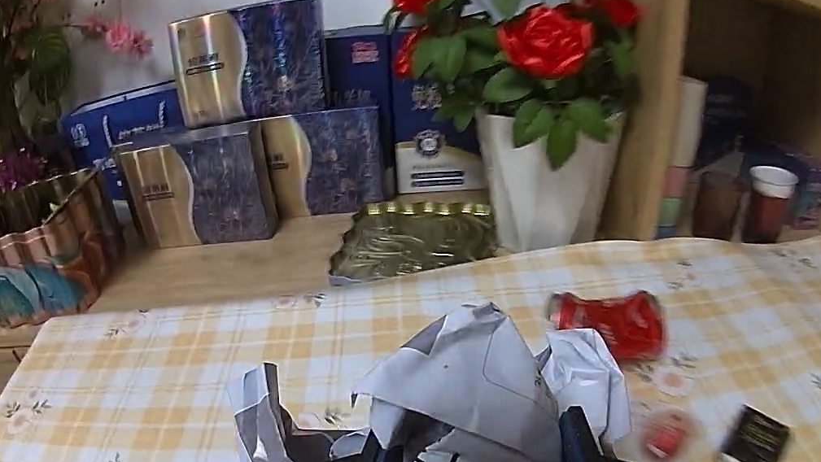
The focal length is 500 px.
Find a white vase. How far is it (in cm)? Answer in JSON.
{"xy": [542, 205], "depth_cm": 55.5}
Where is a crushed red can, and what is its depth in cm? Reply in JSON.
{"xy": [632, 323], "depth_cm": 40.7}
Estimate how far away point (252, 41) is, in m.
0.54
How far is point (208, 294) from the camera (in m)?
0.56
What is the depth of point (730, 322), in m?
0.47
